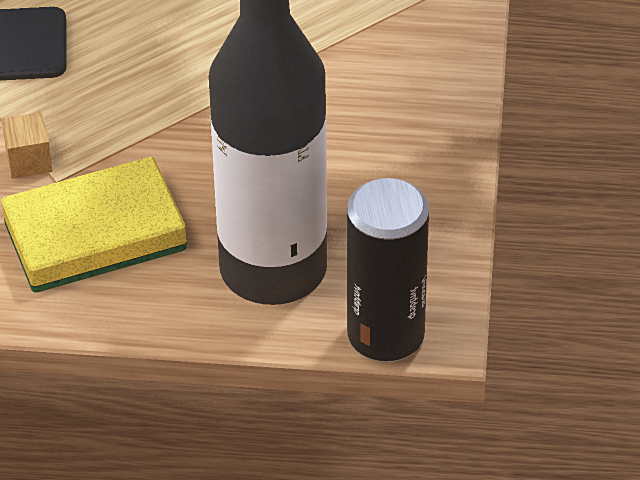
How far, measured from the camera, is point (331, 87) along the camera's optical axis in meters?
1.942

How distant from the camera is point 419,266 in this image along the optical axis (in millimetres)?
1702

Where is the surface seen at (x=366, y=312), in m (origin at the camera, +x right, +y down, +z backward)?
(0.031, 0.048, -1.728)

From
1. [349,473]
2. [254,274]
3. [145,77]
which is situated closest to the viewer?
[254,274]

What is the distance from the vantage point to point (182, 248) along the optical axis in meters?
1.831

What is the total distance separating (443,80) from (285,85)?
1.026ft

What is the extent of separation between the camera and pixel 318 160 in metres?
1.719

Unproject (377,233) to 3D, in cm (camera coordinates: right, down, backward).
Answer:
(3.7, -0.4, -166.7)

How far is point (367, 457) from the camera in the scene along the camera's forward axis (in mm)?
2861

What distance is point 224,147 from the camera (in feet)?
5.581

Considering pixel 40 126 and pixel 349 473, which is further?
pixel 349 473

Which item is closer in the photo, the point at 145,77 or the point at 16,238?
the point at 16,238

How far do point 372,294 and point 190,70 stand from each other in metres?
0.319

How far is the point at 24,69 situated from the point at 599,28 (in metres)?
1.492

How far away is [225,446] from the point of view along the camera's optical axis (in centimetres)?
287.3

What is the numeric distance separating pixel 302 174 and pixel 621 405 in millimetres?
1265

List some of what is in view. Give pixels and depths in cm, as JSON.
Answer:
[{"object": "block", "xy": [27, 145], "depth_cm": 185.8}, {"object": "sponge", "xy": [93, 224], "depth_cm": 181.7}]

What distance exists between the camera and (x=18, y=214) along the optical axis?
182.3 centimetres
